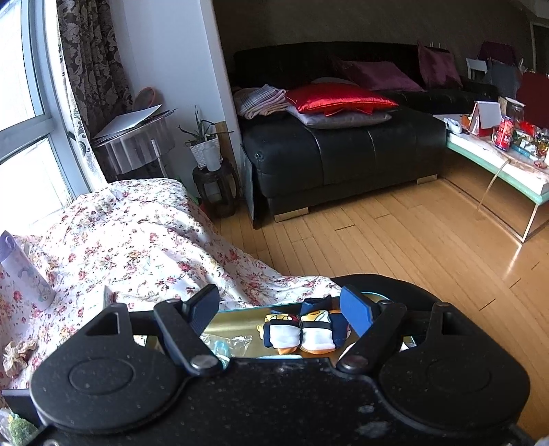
### Camera-to-bed at (144,237) range?
47.2 cm

### The shiny tray at (237,323) is how far from the camera?
28.4 cm

### Which is nearer to us in this shot, point (205,268) or point (148,304)?
Point (148,304)

### Please compare point (406,278) and point (451,167) and say which is nearer to the camera.
Point (406,278)

### Which is the more distant of point (327,59) and point (314,311)?
Point (327,59)

### Compute the depth of point (179,209) in camera coordinates.
56.5 cm

### need distance the bed at (144,237) to the shiny tray at (237,323)
30.9 cm

